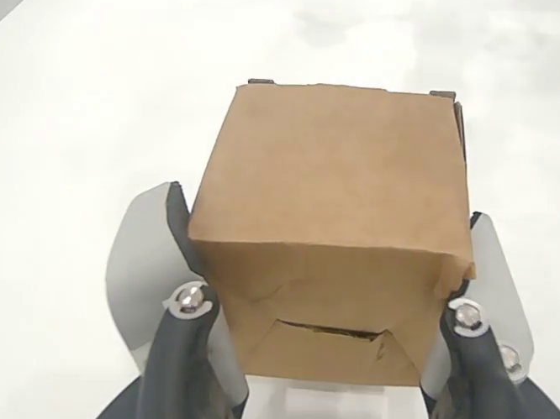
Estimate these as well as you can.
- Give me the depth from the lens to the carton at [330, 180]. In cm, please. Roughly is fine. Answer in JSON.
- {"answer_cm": 11}
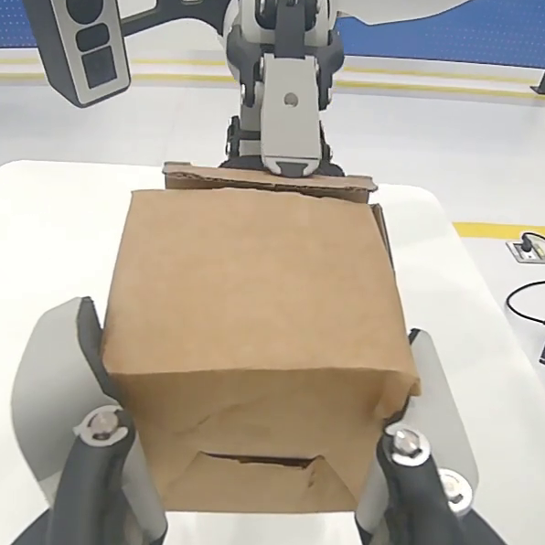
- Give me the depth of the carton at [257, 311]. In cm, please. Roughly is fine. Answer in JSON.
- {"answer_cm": 11}
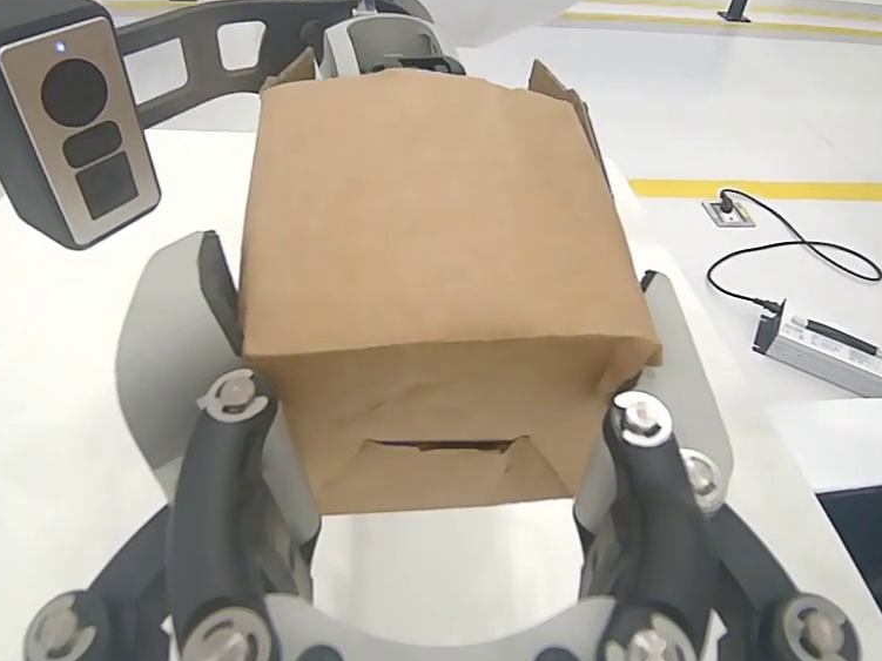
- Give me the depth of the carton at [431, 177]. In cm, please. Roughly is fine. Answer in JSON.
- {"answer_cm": 12}
